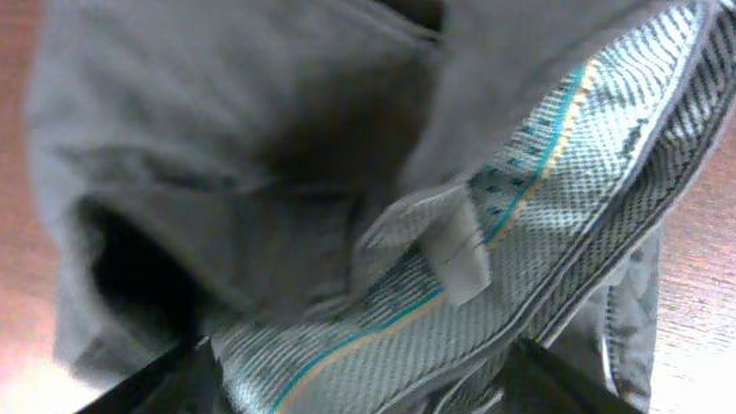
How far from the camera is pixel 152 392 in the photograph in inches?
2.66

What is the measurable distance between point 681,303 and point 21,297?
401 millimetres

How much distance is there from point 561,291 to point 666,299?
90 mm

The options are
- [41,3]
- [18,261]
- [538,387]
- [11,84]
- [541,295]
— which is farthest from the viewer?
[18,261]

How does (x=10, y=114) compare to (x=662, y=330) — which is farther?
(x=10, y=114)

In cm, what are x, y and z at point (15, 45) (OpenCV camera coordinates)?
(-21.7, -9.9, 26.1)

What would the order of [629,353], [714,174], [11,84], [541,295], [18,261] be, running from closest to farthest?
[541,295] → [714,174] → [629,353] → [11,84] → [18,261]

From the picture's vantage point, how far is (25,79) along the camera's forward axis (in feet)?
0.868

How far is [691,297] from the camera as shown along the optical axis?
0.543 feet

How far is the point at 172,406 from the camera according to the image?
74mm

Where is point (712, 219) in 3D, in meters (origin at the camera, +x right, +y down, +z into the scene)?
(0.123, 0.004, 0.158)

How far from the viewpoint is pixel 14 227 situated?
0.300m

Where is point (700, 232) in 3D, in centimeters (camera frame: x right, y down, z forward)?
(12.0, 0.9, 16.0)

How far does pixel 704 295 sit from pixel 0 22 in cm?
39.2

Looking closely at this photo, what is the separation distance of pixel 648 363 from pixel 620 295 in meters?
0.032

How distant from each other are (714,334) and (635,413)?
13.8cm

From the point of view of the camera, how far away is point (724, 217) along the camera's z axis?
0.513 ft

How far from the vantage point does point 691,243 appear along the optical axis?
162 millimetres

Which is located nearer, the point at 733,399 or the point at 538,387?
the point at 538,387

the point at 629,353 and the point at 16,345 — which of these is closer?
the point at 629,353

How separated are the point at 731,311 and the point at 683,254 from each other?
2.6 centimetres

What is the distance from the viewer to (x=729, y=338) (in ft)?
0.539

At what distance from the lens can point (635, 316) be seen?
0.563 ft
